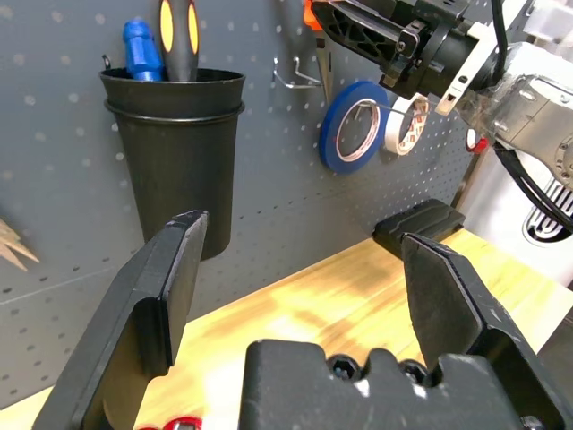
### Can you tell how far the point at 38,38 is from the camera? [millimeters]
214 millimetres.

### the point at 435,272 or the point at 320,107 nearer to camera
The point at 435,272.

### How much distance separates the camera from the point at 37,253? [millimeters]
270 millimetres.

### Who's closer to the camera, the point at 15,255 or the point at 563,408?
The point at 563,408.

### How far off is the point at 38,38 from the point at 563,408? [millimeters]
287 millimetres.

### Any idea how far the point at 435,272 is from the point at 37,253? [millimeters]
285 millimetres.

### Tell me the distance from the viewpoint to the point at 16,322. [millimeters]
284 millimetres.

